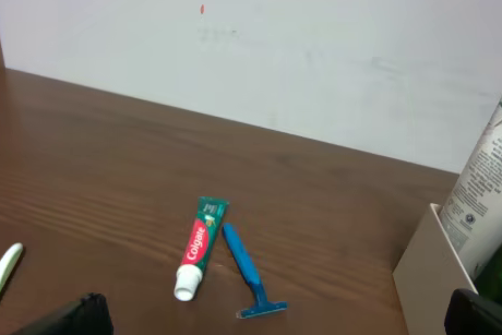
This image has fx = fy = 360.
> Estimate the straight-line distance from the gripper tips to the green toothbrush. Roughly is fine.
~276 mm
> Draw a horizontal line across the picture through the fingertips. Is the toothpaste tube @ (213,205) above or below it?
above
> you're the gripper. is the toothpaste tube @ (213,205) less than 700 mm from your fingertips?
yes
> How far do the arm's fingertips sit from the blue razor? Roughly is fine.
~208 mm
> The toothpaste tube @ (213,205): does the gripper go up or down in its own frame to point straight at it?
down
